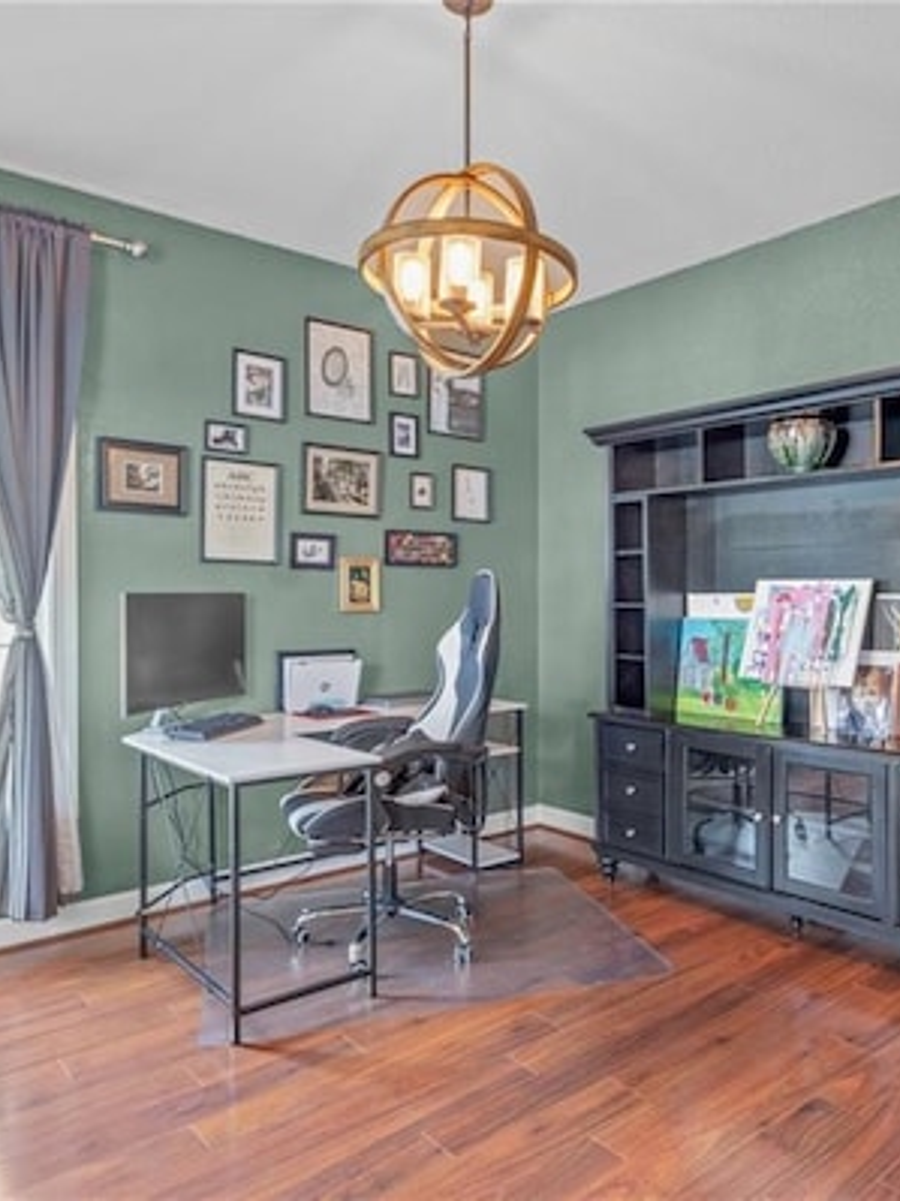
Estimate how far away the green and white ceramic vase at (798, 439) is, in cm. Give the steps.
Opposite edges: (766, 442), (839, 442)
Real size ≈ 27.0 cm
Apparent size = 839 − 766 = 73 px
Focal length ≈ 930 px
Distance from the camera = focal length × real size ÷ apparent size = 930 × 27.0 ÷ 73 = 344.0 cm
